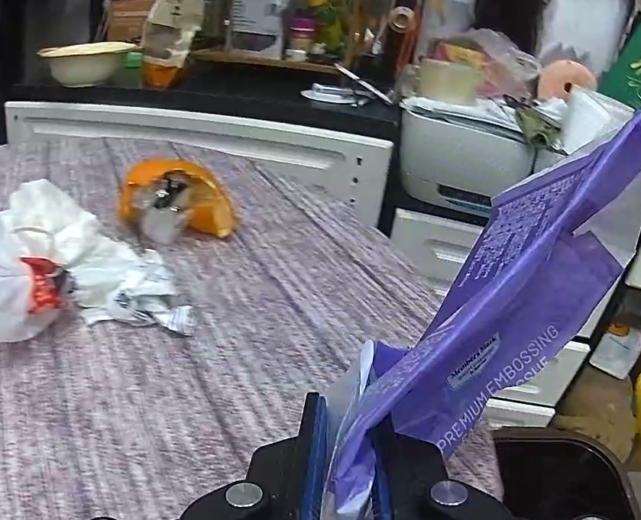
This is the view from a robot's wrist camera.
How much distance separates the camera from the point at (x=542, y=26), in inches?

34.1 inches

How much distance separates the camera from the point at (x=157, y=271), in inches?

11.3 inches

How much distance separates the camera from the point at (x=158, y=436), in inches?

8.6 inches

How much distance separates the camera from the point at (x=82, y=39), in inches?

42.8 inches

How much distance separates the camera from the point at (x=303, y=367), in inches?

10.9 inches

